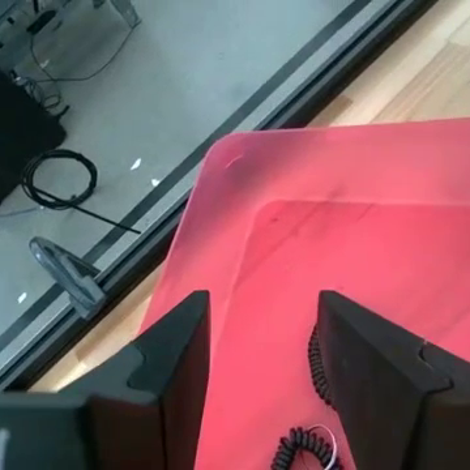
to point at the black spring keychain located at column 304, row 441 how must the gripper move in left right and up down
3.2 cm right / 12.8 cm down
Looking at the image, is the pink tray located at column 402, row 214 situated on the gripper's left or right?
right
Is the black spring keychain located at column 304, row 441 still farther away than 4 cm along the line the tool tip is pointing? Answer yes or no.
yes
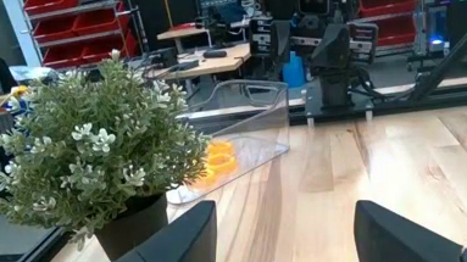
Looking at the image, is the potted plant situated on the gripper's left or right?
left
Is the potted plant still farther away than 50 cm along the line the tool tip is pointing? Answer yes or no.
no
